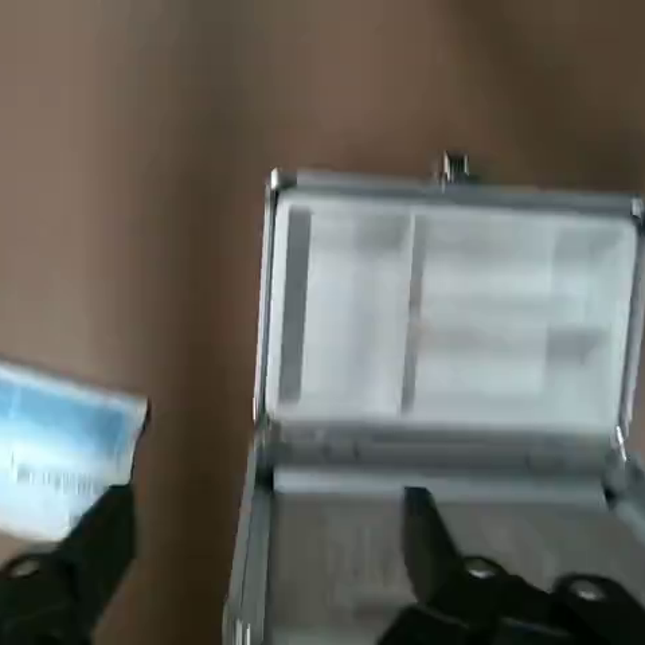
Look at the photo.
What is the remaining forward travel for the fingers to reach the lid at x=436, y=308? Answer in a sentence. I'd say 204 mm.
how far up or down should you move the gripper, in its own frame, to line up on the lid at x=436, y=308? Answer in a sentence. It's 40 mm up in the gripper's frame.
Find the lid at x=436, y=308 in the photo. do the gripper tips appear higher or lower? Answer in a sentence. The gripper tips are lower in the photo.
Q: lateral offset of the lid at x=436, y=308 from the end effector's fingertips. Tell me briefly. 97 mm right.
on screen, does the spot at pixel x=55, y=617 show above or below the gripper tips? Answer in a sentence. The spot at pixel x=55, y=617 appears below the gripper tips in the shot.
